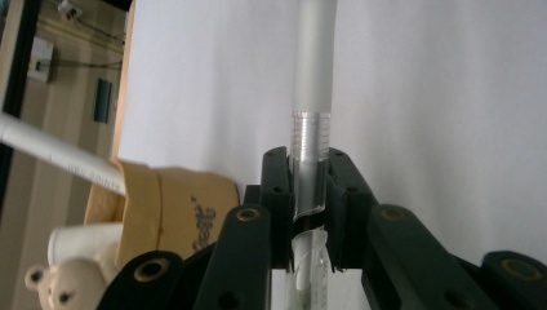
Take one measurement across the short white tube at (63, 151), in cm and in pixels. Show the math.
True size ≈ 1.4 cm
Endpoints: (57, 165), (68, 142)
Apparent size = √((68 − 57)² + (165 − 142)²) = 25 px
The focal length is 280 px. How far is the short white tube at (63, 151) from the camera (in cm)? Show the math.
Distance = focal length × true size / apparent size = 280 × 1.4 / 25 = 15.7 cm
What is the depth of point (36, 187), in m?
1.12
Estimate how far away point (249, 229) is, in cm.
6.6
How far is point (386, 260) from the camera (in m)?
0.06
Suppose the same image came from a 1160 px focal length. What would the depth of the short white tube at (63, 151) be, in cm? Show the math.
Distance = focal length × true size / apparent size = 1160 × 1.4 / 25 = 65.0 cm
